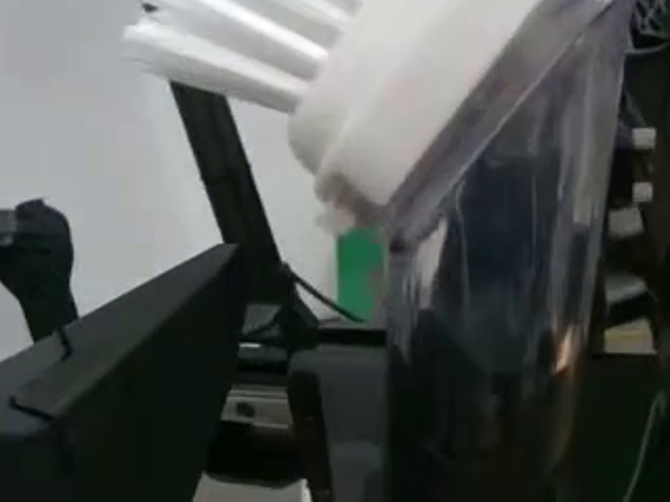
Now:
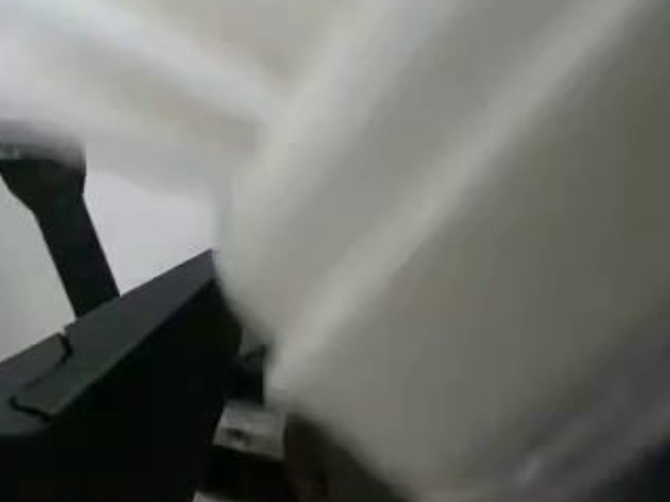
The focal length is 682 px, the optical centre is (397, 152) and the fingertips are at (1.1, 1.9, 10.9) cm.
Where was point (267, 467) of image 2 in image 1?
[271, 444]
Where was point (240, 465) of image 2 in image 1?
[244, 442]
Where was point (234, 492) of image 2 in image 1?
[238, 473]
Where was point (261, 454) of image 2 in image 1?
[265, 427]
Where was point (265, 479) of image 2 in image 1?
[270, 459]
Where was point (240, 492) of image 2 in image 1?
[244, 473]
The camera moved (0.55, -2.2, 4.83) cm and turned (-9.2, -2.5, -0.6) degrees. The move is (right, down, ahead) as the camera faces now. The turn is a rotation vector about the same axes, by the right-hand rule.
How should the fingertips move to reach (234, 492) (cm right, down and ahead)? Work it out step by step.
Same point in image 1: (238, 473)
Lens distortion: small
With the camera's turn undone = (238, 473) rotated by (9.2, 2.5, 0.6) degrees = (275, 344)
Disparity in y = 344 − 492 = -148 px
Pixels from centre = 344 − 152 = 192 px
Depth = (focal length × move down − pixels from centre × move ahead) ÷ disparity = (682 × (-2.2) − 192 × 4.83) ÷ (-148) = (-1500.4 − 927.36) ÷ (-148) = -2427.76 ÷ (-148) = 16.4 cm
Right of the camera = (x − centre x) × depth ÷ focal length = (234 − 397) × 16.4 ÷ 682 = -3.9 cm
Down from the camera = (y − centre y) × depth ÷ focal length = (492 − 152) × 16.4 ÷ 682 = 8.2 cm
From the fingertips = (right, down, depth) − fingertips = (-3.9, 8.2, 16.4) − (1.1, 1.9, 10.9) = (-5.0, 6.3, 5.5) cm
Is that point where the fingertips would close? no
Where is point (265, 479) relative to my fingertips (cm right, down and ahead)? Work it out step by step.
Same point in image 1: (270, 459)
Lens distortion: small
With the camera's turn undone = (270, 459) rotated by (9.2, 2.5, 0.6) degrees = (304, 332)
Disparity in y = 332 − 479 = -147 px
Pixels from centre = 332 − 152 = 180 px
Depth = (focal length × move down − pixels from centre × move ahead) ÷ disparity = (682 × (-2.2) − 180 × 4.83) ÷ (-147) = (-1500.4 − 869.4) ÷ (-147) = -2369.8 ÷ (-147) = 16.1 cm
Right of the camera = (x − centre x) × depth ÷ focal length = (265 − 397) × 16.1 ÷ 682 = -3.1 cm
Down from the camera = (y − centre y) × depth ÷ focal length = (479 − 152) × 16.1 ÷ 682 = 7.7 cm
From the fingertips = (right, down, depth) − fingertips = (-3.1, 7.7, 16.1) − (1.1, 1.9, 10.9) = (-4.2, 5.8, 5.2) cm
Is that point where the fingertips would close? no
